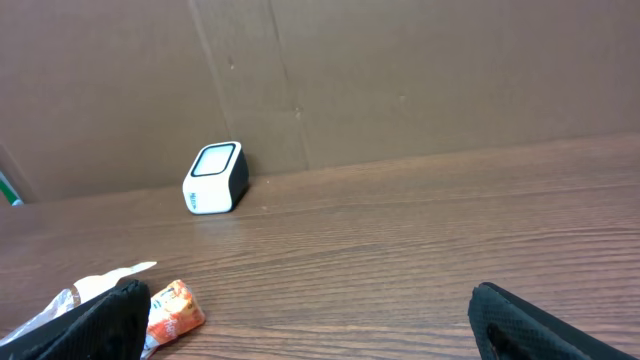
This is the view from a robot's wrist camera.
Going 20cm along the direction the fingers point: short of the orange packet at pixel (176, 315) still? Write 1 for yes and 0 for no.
0
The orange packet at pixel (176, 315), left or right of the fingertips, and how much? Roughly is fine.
0.14m to the left
